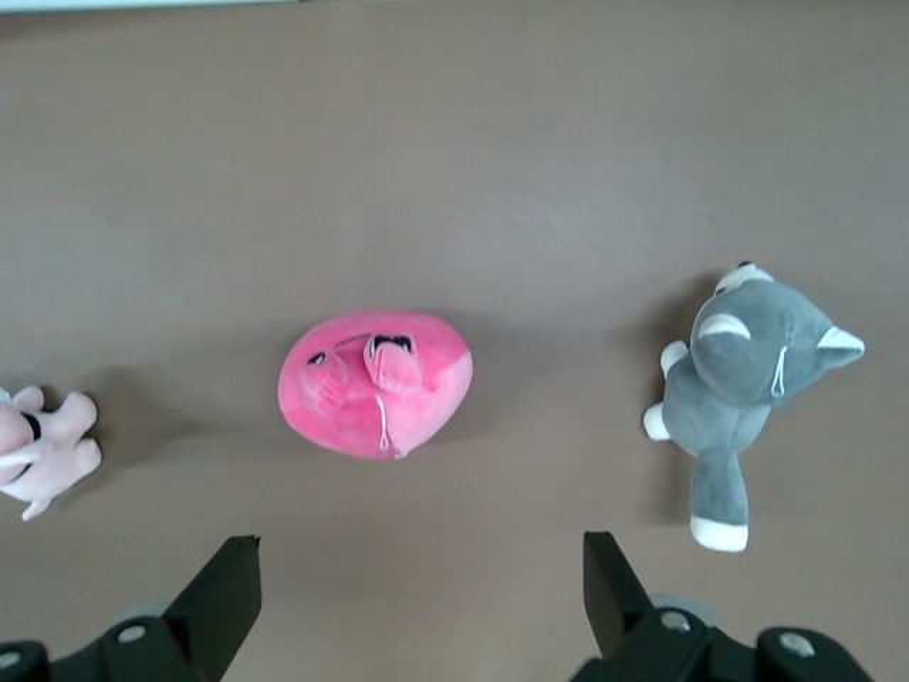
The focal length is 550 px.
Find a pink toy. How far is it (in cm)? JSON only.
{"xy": [374, 380], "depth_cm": 44.9}
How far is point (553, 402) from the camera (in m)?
0.626
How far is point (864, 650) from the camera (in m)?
0.659
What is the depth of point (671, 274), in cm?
60.8
